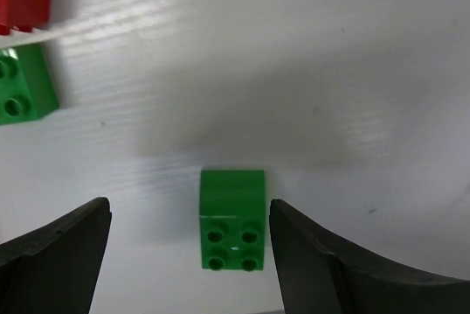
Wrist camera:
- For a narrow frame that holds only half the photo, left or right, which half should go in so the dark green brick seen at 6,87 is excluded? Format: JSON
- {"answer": "right"}
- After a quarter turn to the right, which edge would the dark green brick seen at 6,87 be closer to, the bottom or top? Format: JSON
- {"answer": "top"}
